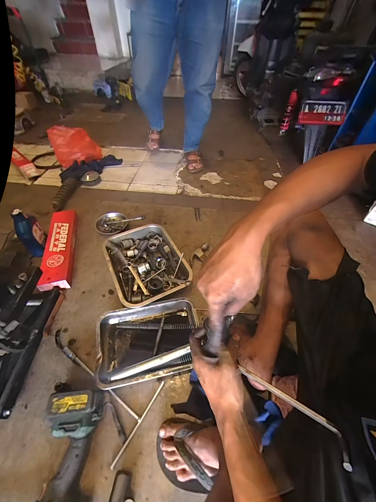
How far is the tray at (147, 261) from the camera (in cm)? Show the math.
Edges: (112, 278), (183, 253)
True span across the line of sight ≈ 29.5 cm
Apparent span = √((183 − 112)² + (278 − 253)²) = 75 px
Focal length ≈ 200 px
Depth = focal length × true span ÷ apparent span = 200 × 29.5 ÷ 75 = 78.7 cm
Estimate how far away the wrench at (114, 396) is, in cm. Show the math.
Edges: (54, 334), (163, 386)
True span across the line of sight ≈ 34.1 cm
Apparent span = √((163 − 54)² + (386 − 334)²) = 121 px
Depth = focal length × true span ÷ apparent span = 200 × 34.1 ÷ 121 = 56.4 cm
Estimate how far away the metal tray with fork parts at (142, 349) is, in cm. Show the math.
Edges: (97, 345), (198, 324)
True span across the line of sight ≈ 31.6 cm
Apparent span = √((198 − 97)² + (345 − 324)²) = 103 px
Depth = focal length × true span ÷ apparent span = 200 × 31.6 ÷ 103 = 61.4 cm
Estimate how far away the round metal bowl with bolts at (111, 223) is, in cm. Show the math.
Edges: (95, 223), (127, 223)
True span across the line of sight ≈ 15.3 cm
Apparent span = 127 − 95 = 32 px
Depth = focal length × true span ÷ apparent span = 200 × 15.3 ÷ 32 = 95.6 cm
